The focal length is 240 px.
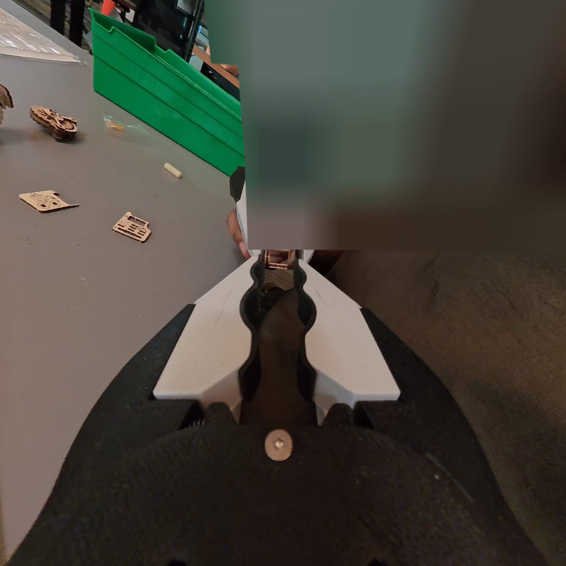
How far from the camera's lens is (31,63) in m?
0.354

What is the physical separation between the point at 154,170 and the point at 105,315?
258 mm

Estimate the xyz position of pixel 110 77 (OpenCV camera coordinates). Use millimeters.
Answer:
(-287, -340, 396)

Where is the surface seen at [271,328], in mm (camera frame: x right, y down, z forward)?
(-12, 48, 249)

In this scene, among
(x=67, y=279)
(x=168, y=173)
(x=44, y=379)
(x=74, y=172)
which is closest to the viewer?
(x=44, y=379)

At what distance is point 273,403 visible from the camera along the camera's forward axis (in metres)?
0.193

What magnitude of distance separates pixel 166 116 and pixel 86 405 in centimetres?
48.0

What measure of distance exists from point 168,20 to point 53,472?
3.674 m

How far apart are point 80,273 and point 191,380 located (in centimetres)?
17.6

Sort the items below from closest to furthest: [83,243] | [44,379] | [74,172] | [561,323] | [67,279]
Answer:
[561,323] < [44,379] < [67,279] < [83,243] < [74,172]

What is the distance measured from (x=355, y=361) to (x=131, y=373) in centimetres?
6.6

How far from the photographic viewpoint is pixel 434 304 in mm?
152

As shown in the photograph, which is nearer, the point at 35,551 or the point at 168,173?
the point at 35,551

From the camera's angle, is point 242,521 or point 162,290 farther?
point 162,290

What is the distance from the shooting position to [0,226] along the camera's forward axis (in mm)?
172

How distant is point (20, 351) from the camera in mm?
133

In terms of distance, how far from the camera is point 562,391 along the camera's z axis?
0.314 ft

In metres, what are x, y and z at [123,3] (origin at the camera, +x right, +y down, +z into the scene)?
(-1.398, -2.458, 2.101)

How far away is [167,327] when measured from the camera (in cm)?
8.5

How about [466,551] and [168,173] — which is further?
[168,173]

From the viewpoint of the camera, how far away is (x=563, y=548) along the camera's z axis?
92mm

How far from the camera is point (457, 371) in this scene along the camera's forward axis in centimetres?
12.2

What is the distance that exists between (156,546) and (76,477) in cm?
2.4
